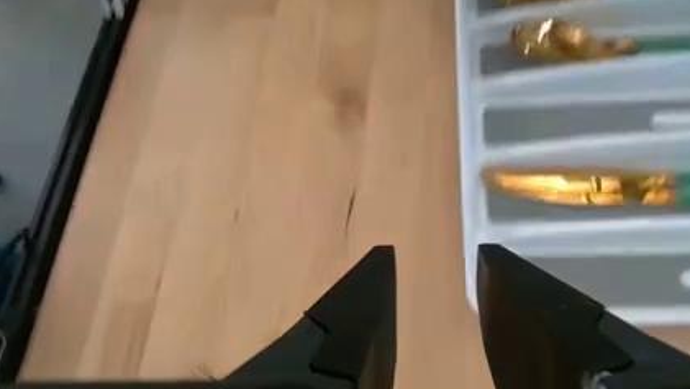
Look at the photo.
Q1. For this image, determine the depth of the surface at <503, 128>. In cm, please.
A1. Somewhere near 38.9 centimeters.

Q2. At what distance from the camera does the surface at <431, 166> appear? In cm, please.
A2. Close to 40.1 centimeters.

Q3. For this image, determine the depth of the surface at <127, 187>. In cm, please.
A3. It's roughly 44.5 centimeters from the lens.

